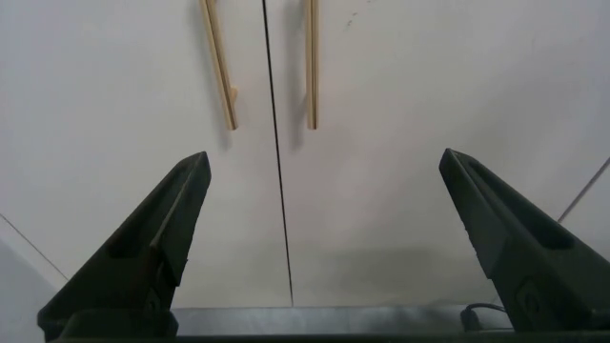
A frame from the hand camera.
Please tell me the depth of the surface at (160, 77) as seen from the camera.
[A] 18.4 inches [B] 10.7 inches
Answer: [B]
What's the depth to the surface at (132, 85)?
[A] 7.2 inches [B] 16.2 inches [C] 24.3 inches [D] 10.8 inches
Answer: [D]
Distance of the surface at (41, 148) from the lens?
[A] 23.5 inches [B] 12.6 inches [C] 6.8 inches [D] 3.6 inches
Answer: [B]
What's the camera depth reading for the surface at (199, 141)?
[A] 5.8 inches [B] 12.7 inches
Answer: [B]
